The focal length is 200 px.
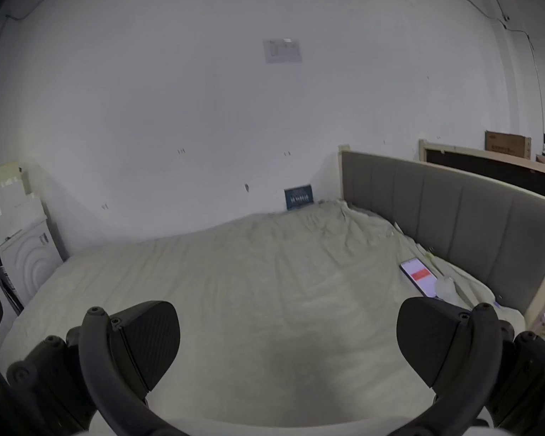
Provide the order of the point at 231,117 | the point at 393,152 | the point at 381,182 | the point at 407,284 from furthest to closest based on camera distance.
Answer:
the point at 393,152, the point at 231,117, the point at 381,182, the point at 407,284

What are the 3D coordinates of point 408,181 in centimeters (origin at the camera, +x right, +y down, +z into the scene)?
(48.8, -12.4, 60.4)

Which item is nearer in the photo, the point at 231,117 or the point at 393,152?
the point at 231,117

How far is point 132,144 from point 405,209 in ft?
4.697

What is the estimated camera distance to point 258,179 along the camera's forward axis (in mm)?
1177

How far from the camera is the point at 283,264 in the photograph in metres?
0.716

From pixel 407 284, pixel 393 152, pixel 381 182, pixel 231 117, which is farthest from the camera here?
pixel 393 152

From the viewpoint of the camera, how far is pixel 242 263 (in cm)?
75.9

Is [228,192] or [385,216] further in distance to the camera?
[228,192]

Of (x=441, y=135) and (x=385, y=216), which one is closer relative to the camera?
(x=385, y=216)

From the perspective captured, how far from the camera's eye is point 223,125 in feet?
3.380

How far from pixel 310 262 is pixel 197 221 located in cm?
79.1

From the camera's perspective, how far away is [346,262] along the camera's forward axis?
649 mm

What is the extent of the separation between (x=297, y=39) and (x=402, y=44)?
921mm

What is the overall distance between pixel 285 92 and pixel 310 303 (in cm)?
108.1

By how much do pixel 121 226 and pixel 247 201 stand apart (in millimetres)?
885

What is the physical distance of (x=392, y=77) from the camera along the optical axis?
3.459ft

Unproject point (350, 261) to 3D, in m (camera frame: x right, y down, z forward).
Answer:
(0.265, 0.151, 0.647)

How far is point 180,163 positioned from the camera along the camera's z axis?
106.0 centimetres

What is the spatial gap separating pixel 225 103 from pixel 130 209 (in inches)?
34.45

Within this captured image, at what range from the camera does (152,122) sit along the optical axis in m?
0.943

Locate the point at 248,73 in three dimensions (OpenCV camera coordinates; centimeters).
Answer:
(-15.3, -80.9, 93.9)

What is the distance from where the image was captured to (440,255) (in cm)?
49.9
